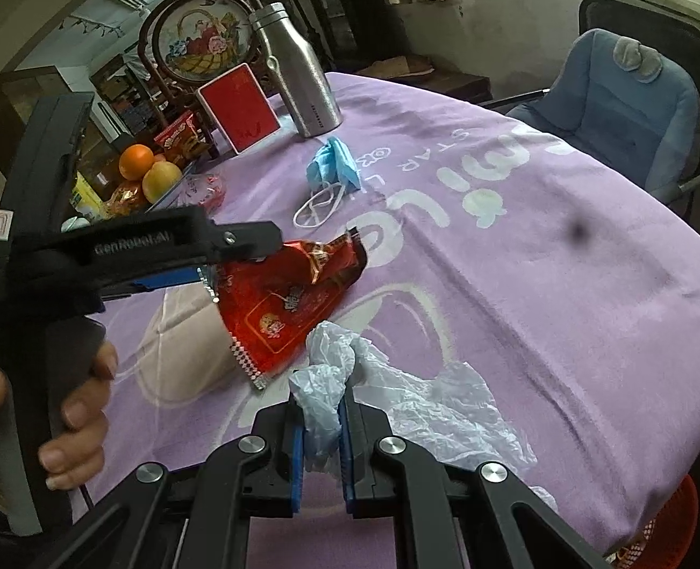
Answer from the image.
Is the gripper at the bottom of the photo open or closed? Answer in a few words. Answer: Closed on a white plastic bag
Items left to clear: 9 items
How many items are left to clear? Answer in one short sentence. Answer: There are 9 items left to clear.
Can you tell if the surface at [304, 283] is closer to the camera than the steel bottle @ [300, 72]? True or false? Answer: True
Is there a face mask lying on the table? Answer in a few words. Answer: Yes, there is.
Compute the depth of the red card box @ [241, 107] in camera coordinates. Answer: 48.5 cm
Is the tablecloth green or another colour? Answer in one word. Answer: Purple
